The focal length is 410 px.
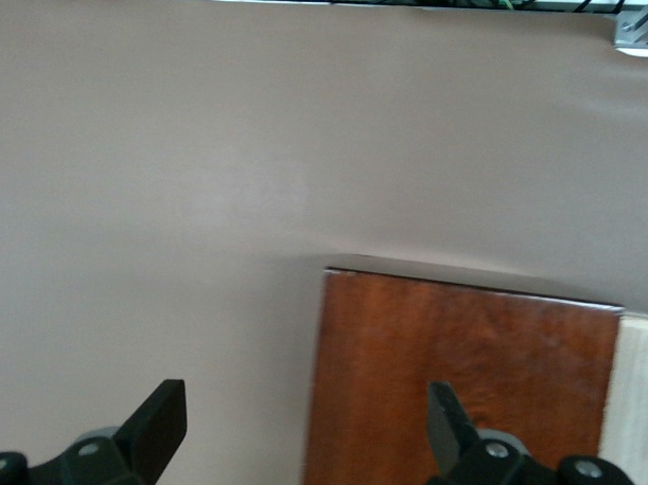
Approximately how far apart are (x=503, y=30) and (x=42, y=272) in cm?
79.4

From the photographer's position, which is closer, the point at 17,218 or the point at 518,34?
the point at 518,34

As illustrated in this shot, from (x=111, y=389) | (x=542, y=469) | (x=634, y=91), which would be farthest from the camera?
(x=111, y=389)

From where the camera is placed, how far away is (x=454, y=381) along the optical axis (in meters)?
0.363

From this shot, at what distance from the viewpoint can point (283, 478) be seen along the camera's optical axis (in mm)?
620

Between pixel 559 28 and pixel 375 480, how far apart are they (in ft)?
1.933

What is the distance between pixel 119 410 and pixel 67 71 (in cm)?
55.3

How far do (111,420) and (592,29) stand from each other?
35.84 inches

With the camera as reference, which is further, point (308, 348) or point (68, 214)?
point (68, 214)

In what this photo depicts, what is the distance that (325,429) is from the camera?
386mm

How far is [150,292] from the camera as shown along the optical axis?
0.650m

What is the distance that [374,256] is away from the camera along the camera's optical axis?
584mm

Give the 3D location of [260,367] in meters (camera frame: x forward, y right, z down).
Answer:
(0.621, -0.096, 0.190)

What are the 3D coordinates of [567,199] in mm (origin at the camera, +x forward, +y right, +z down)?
(536, 324, -57)

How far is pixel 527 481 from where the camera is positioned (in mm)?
98

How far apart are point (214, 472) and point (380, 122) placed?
0.591 m

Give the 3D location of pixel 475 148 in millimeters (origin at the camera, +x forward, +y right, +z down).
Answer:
(556, 207, -128)

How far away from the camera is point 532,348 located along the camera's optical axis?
0.350 metres

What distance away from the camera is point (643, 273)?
52.2 centimetres

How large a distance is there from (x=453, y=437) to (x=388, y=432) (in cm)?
28.6

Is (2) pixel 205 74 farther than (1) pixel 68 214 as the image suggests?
No

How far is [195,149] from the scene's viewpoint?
0.629m

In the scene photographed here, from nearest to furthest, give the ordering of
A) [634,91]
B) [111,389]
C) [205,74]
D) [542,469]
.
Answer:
1. [542,469]
2. [634,91]
3. [205,74]
4. [111,389]
